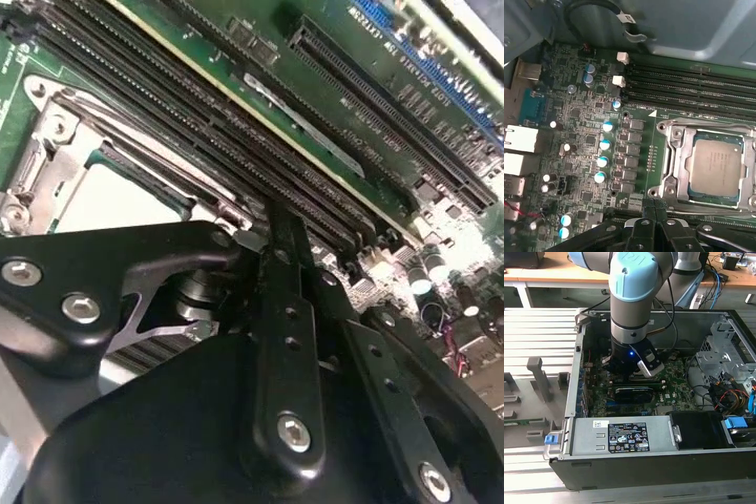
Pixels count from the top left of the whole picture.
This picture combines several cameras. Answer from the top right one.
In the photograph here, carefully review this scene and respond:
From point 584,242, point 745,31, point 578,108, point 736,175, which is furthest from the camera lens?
point 578,108

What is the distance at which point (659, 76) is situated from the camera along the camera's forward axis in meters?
0.184

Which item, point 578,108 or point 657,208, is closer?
point 657,208

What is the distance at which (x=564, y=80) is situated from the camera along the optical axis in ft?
0.623

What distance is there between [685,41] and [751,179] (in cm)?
12.8

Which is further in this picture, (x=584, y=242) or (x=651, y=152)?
(x=651, y=152)

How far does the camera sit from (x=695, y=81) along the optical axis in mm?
183

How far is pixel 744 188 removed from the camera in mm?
164

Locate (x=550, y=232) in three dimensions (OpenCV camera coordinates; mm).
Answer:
(-65, 88, 173)

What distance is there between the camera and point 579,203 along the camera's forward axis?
175 mm

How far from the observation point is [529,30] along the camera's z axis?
0.129m

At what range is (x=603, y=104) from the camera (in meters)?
0.184

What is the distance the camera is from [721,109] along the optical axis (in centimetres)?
17.9

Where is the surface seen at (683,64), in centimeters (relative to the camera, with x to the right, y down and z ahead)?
(4.9, -5.6, 18.7)

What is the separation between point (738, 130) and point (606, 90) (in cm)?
12.2

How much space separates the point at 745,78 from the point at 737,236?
0.138 metres

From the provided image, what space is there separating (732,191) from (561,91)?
0.169 metres
